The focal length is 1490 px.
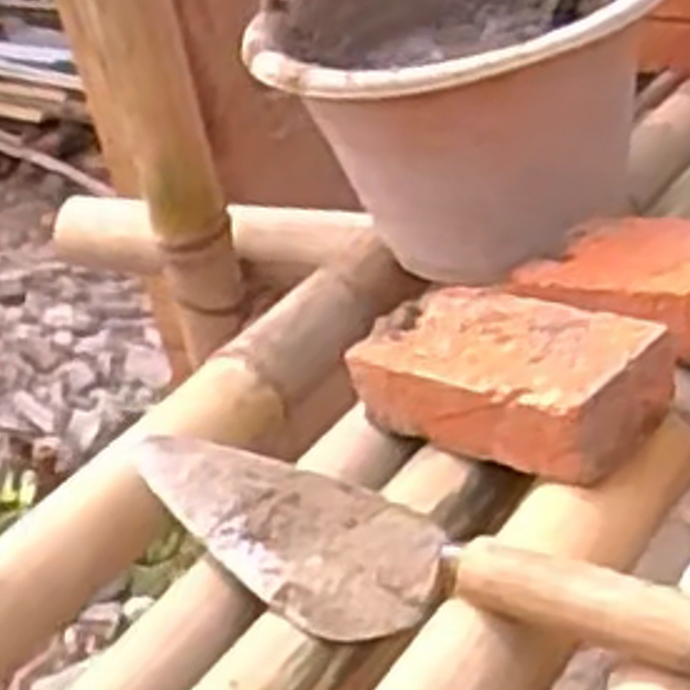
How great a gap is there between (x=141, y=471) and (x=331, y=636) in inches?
5.74

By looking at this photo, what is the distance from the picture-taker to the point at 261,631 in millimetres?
667

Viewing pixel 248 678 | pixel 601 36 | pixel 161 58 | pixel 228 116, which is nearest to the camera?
pixel 248 678

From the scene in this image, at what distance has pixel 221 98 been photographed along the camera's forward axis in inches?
59.15

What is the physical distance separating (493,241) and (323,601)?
0.295m

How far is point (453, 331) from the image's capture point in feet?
2.497

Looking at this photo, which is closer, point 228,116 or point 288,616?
point 288,616

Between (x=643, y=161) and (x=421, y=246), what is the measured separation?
196 mm

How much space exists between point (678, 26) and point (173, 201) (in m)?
0.382

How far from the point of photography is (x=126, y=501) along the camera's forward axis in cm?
74.5

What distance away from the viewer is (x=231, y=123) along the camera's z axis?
153.8 centimetres

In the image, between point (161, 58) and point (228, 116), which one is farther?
point (228, 116)

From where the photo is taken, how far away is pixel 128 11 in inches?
40.62

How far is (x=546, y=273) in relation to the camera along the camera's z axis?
31.18 inches

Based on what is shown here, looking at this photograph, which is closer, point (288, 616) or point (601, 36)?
point (288, 616)

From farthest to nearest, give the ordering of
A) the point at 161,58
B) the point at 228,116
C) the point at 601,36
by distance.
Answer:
the point at 228,116, the point at 161,58, the point at 601,36

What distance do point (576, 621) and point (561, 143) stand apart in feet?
1.061

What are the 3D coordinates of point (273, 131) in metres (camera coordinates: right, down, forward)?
(-0.073, -0.220, 1.536)

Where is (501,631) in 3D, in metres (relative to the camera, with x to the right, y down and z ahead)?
(0.066, 0.121, 0.626)

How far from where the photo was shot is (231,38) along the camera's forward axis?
4.676 ft

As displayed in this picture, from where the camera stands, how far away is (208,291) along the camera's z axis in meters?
1.140

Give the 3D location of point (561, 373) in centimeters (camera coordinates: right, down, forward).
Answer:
(10.3, 1.4, 70.2)

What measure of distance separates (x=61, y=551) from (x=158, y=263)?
0.460 m
